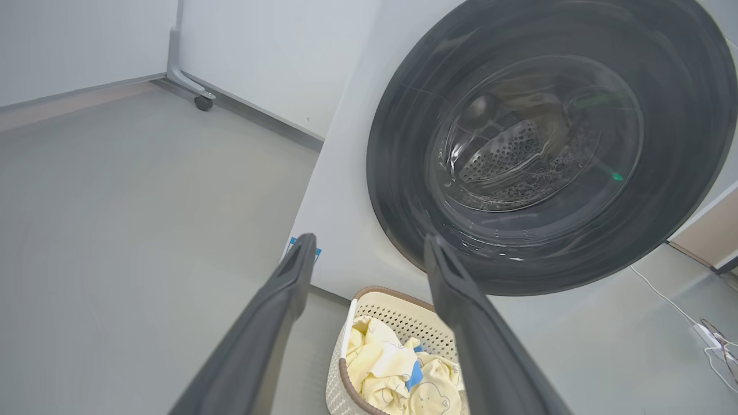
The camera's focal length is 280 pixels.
[request] distance from camera to the surface at (558, 231)?
[A] 19.0 in
[B] 9.8 in
[C] 36.7 in
[reply] [A] 19.0 in
[request] distance from camera to the surface at (353, 204)?
[A] 19.6 in
[B] 29.4 in
[C] 13.0 in
[D] 8.7 in
[reply] [A] 19.6 in
[request] distance from camera to the surface at (503, 212)?
[A] 20.4 in
[B] 28.8 in
[C] 14.4 in
[D] 10.2 in
[reply] [A] 20.4 in
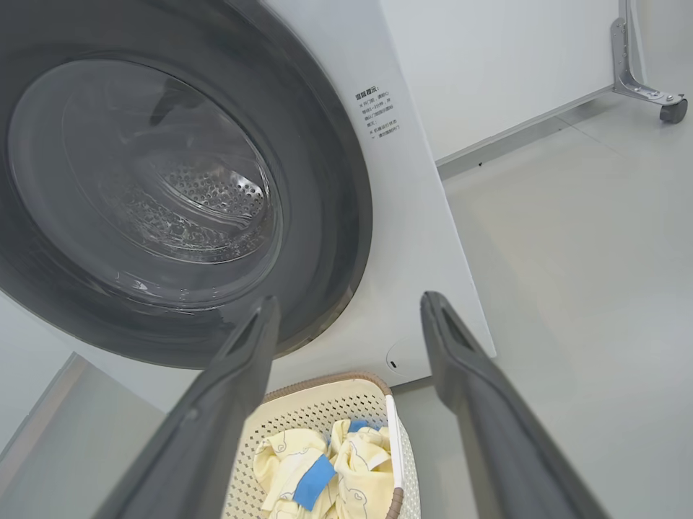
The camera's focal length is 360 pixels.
[request] distance from camera to the surface at (541, 269)?
[A] 26.5 in
[B] 18.2 in
[reply] [A] 26.5 in
[request] distance from camera to the surface at (75, 117)?
[A] 7.4 in
[B] 14.2 in
[reply] [B] 14.2 in
[request] distance from camera to the surface at (372, 452)?
[A] 17.5 in
[B] 5.7 in
[C] 10.0 in
[D] 30.8 in
[reply] [A] 17.5 in
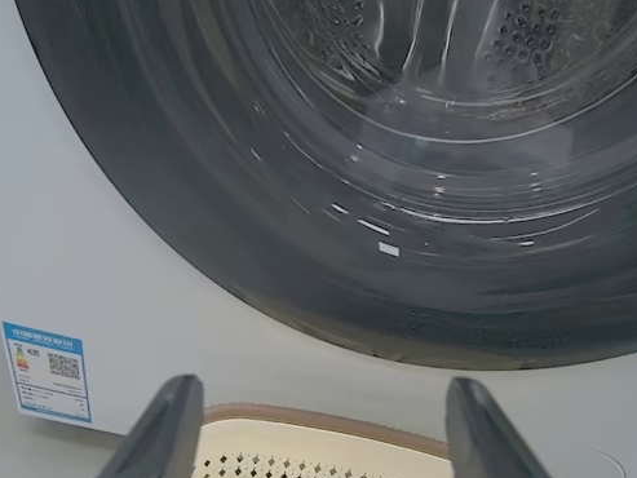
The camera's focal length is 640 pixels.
[request] distance from camera to the surface at (343, 14)?
[A] 26.3 in
[B] 15.2 in
[reply] [B] 15.2 in
[request] distance from camera to the surface at (251, 326)?
[A] 18.1 in
[B] 8.3 in
[reply] [A] 18.1 in
[request] distance from camera to the surface at (527, 293)?
[A] 31.2 in
[B] 136.6 in
[C] 65.2 in
[D] 14.9 in
[reply] [D] 14.9 in
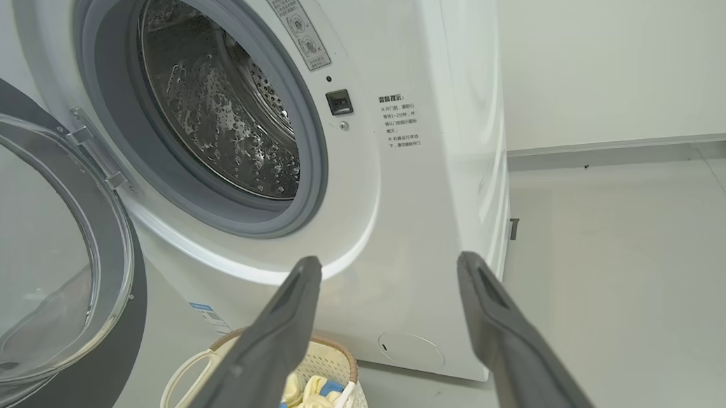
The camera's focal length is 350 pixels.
[request] distance from camera to the surface at (656, 341)?
[A] 46.2 in
[B] 29.5 in
[C] 12.0 in
[D] 18.8 in
[reply] [D] 18.8 in
[request] distance from camera to the surface at (189, 140)?
[A] 11.5 in
[B] 21.4 in
[reply] [B] 21.4 in
[request] distance from camera to the surface at (388, 226)?
[A] 14.6 in
[B] 21.9 in
[C] 9.7 in
[reply] [A] 14.6 in
